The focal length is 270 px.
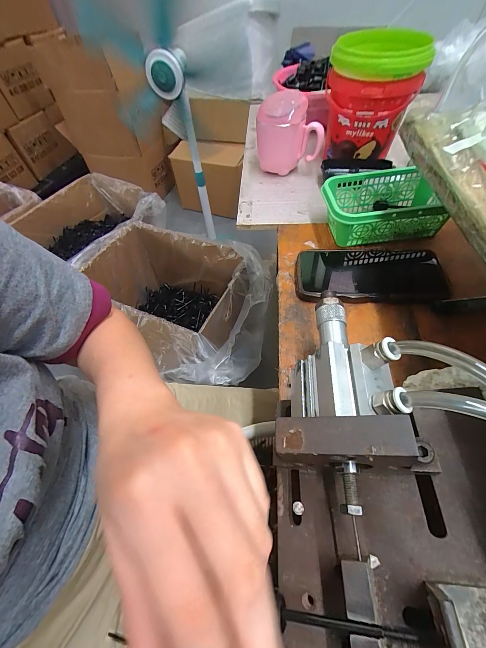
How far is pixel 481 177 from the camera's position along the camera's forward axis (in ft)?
0.658

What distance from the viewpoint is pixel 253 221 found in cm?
42.1

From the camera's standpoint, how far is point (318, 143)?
445mm

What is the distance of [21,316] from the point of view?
0.677ft

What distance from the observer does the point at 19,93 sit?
161.9cm

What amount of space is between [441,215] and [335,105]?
0.827 feet

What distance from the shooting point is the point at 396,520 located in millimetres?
170

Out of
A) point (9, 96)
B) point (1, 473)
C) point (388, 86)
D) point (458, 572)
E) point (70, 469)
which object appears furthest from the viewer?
point (9, 96)

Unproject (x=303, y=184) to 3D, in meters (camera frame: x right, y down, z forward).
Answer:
(0.104, -0.240, 0.467)

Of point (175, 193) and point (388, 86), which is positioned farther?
point (175, 193)

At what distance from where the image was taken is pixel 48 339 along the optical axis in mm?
226

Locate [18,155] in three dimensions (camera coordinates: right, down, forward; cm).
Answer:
(-139.2, -104.4, 168.3)

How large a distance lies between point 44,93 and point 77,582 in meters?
2.406

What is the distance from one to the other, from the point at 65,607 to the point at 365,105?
706mm

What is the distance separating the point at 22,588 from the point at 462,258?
56.8 centimetres

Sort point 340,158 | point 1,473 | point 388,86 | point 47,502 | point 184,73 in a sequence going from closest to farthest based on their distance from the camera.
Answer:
point 1,473 → point 47,502 → point 388,86 → point 340,158 → point 184,73

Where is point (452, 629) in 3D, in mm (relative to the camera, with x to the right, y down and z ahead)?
(84, 123, 109)

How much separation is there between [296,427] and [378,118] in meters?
0.466

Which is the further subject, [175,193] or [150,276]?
[175,193]

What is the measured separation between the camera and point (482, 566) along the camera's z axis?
0.147 m

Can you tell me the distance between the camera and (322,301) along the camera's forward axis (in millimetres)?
232

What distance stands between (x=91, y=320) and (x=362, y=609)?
11.33 inches

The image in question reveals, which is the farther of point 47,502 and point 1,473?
point 47,502
